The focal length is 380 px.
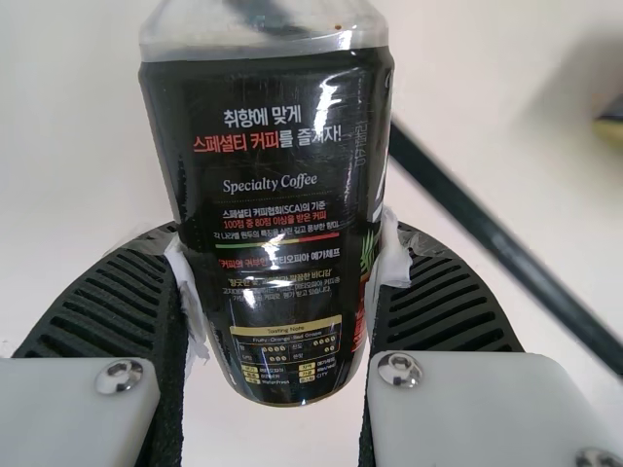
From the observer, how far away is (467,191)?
0.23 metres

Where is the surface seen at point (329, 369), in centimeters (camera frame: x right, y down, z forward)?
(0.5, 4.0, 11.2)

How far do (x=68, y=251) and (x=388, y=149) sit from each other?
245mm

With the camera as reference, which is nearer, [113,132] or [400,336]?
[400,336]

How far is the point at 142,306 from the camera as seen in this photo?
0.09 meters

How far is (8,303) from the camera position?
309 millimetres

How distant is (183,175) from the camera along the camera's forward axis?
84 millimetres

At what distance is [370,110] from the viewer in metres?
0.08

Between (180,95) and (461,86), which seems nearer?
(180,95)

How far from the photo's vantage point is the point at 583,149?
0.712 feet

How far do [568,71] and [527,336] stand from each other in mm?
167

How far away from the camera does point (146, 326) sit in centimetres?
8.2

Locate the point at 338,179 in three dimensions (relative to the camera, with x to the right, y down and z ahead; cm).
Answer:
(0.6, -1.2, 8.6)

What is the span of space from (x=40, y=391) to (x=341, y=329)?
6.9 centimetres

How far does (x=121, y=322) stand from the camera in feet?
0.27

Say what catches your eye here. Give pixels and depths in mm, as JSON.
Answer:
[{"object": "bottle", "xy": [283, 224], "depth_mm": 88}]

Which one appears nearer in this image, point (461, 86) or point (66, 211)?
point (461, 86)

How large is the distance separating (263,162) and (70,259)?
0.892 ft
